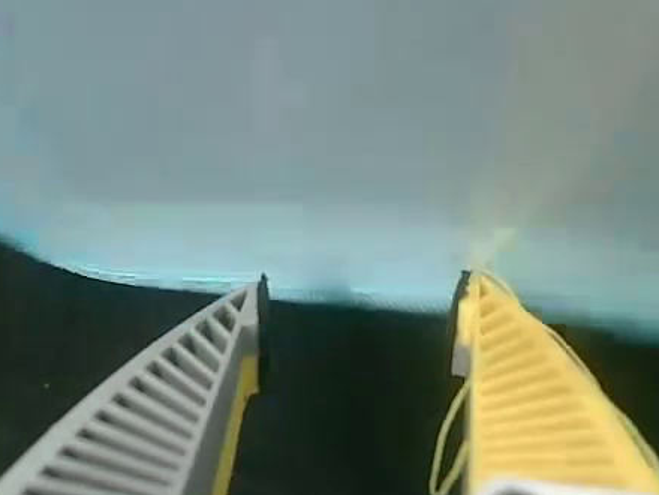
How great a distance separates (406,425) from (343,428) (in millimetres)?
14

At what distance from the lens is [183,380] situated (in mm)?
104

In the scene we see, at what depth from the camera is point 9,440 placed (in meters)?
0.165

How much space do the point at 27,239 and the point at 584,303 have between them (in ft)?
0.442

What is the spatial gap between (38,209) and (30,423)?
51 mm

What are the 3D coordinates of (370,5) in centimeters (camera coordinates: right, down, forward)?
(0.7, -4.3, 11.9)

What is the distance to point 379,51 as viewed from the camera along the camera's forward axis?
0.125 meters

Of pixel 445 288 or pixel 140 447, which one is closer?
pixel 140 447

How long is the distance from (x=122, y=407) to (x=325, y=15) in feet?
0.245

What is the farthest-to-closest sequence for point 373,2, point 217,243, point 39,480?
point 217,243, point 373,2, point 39,480

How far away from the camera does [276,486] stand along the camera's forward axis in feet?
0.519

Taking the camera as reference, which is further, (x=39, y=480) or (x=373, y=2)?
(x=373, y=2)

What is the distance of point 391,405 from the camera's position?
162 millimetres

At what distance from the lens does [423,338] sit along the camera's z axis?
6.31 inches

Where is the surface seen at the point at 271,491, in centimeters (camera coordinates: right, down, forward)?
(-1.3, 5.4, 15.8)

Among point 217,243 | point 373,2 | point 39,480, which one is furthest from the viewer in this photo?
point 217,243

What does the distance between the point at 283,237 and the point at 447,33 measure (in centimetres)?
6.5

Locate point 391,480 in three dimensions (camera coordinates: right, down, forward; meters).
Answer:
(0.014, 0.052, 0.157)

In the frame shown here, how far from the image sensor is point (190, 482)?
9.0 cm

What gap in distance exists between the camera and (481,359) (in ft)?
0.360

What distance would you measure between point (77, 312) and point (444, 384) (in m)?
0.091

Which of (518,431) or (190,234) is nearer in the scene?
(518,431)

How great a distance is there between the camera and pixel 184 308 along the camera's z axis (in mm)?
167
